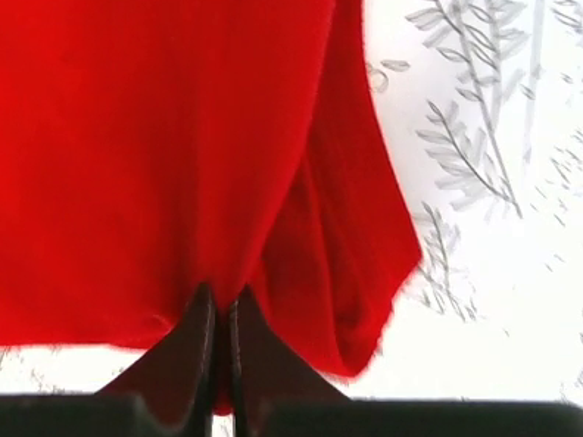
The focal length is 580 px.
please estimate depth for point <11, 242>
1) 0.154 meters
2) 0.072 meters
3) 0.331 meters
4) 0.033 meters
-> 1) 0.154 meters
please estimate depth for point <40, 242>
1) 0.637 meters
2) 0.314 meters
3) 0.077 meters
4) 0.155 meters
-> 4) 0.155 meters
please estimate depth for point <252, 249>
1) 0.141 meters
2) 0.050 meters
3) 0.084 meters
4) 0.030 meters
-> 1) 0.141 meters
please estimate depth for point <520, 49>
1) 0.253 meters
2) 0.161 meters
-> 2) 0.161 meters
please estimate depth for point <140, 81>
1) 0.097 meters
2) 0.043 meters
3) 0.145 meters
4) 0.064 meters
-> 3) 0.145 meters
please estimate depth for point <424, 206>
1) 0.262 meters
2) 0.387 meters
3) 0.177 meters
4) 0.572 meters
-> 3) 0.177 meters
